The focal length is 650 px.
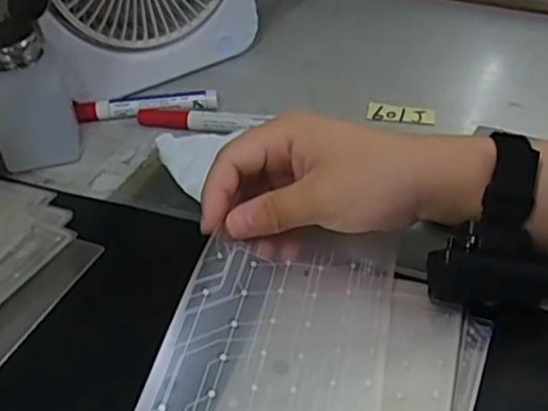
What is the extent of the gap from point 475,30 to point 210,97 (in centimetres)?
30.0

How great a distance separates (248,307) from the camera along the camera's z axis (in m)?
0.350

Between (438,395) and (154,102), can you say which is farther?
(154,102)

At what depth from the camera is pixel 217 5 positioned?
0.588 meters

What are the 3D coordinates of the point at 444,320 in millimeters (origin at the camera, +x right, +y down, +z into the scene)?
(96, 65, 366)

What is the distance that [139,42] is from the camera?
1.865 ft

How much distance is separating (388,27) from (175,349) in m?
0.465

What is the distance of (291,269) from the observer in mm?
373

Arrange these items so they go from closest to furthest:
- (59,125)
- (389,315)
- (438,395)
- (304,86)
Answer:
(438,395)
(389,315)
(59,125)
(304,86)

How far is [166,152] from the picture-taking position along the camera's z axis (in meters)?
0.489

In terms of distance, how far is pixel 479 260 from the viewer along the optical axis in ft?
1.164

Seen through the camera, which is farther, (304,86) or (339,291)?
(304,86)

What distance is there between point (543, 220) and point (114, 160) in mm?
328

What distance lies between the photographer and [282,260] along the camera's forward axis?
0.374 m

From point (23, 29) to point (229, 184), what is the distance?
0.223m

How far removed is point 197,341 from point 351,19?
18.05 inches

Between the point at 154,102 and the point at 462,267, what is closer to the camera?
the point at 462,267

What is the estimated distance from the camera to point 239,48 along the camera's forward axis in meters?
0.634

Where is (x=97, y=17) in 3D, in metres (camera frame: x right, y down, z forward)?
(-0.147, -0.158, 0.555)

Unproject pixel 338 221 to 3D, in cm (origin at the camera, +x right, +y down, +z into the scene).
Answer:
(3.5, 0.9, 35.8)

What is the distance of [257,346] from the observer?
1.109 ft

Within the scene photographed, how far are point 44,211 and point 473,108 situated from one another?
0.346 metres

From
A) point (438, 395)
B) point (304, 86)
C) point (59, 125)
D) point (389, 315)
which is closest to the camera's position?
point (438, 395)
